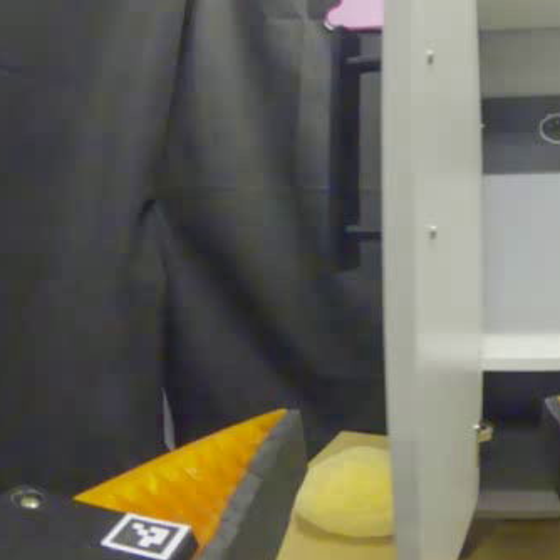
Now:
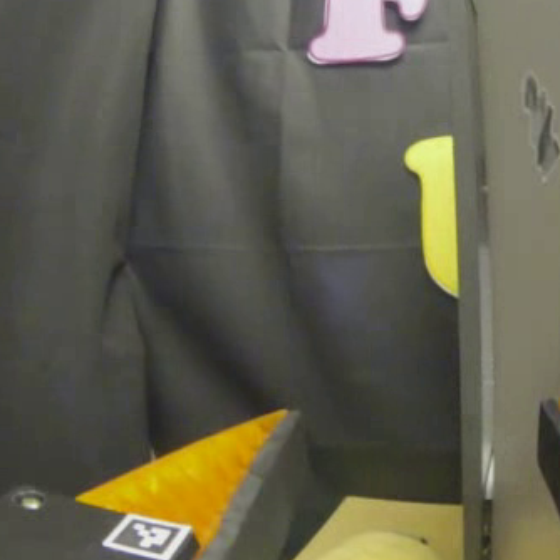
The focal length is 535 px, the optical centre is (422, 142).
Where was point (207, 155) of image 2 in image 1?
[233, 107]
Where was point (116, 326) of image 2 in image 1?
[142, 257]
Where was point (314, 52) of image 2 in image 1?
[331, 21]
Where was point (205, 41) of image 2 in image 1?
[234, 10]
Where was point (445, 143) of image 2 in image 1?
hidden
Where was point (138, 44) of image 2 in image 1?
[174, 12]
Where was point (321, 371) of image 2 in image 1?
[326, 299]
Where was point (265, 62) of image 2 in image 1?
[288, 29]
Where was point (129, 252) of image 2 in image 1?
[159, 190]
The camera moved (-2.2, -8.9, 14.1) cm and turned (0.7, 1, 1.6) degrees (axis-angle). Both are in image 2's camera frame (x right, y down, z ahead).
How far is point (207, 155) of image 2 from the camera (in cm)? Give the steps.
In image 1: (233, 107)
Lens distortion: too large to triangulate
Depth by eye ≈ 98.0 cm
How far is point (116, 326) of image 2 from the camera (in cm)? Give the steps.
In image 1: (142, 257)
Lens distortion: too large to triangulate
Depth by eye ≈ 83.0 cm
